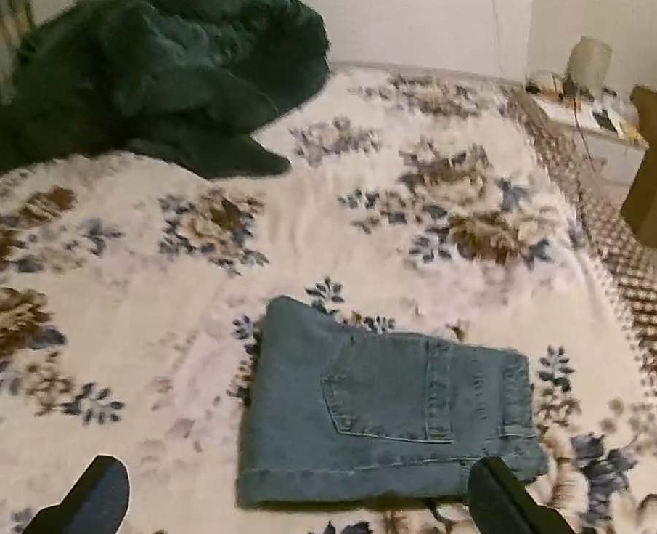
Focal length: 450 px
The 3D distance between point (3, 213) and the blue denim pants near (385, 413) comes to 84.8 cm.
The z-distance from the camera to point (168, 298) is 60.3 cm.
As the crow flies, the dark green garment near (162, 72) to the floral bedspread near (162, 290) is 52.7 cm.
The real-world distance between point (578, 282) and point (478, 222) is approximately 20.6 cm.
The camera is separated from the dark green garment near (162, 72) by 84.8 cm.
